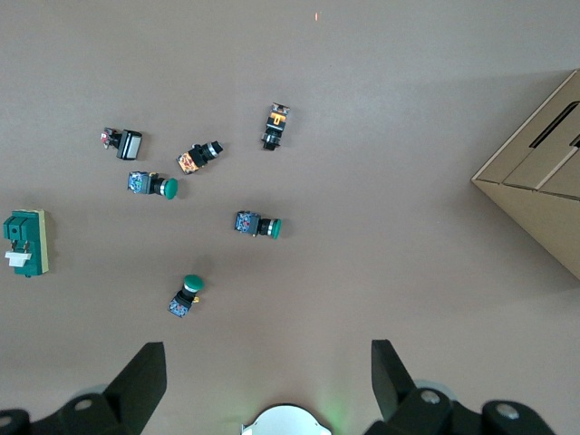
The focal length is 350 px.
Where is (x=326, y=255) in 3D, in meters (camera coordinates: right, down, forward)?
(0.064, 0.067, 0.656)

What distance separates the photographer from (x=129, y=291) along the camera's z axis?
68.0cm

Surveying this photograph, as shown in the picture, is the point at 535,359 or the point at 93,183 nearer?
the point at 93,183

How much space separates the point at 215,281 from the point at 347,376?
330 millimetres

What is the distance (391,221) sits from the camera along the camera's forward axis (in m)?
0.640

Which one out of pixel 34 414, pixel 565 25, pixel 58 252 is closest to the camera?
pixel 565 25

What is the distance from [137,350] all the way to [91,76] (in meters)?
0.524

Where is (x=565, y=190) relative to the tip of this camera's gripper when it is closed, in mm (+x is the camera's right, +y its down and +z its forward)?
(331, -93, 244)

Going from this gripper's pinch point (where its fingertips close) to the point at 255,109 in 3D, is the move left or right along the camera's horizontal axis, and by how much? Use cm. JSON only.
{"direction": "left", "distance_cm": 5.3}

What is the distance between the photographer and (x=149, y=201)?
0.641 m

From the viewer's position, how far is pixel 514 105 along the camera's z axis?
59.3 centimetres

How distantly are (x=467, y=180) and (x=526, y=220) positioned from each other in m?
0.114

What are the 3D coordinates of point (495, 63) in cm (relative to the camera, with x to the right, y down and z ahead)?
(33.9, -25.9, 58.0)

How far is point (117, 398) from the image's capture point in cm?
11.3

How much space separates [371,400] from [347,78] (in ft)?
2.062

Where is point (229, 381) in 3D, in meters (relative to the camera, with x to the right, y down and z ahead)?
(-0.128, 0.333, 0.717)

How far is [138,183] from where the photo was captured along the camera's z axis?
60.6 centimetres

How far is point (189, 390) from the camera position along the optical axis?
72.3 centimetres

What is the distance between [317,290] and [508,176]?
1.225 ft

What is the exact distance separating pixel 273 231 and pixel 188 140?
8.64 inches

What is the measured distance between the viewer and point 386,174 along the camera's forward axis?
62.3cm

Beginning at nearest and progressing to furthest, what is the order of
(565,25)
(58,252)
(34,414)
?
(565,25) → (58,252) → (34,414)

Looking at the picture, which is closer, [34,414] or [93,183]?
[93,183]

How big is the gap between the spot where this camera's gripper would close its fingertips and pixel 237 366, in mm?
604

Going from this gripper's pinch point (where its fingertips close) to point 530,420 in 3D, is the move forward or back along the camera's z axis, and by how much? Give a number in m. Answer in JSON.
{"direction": "back", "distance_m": 0.072}

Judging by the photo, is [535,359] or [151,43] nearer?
[151,43]

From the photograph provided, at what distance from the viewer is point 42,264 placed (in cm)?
65.3
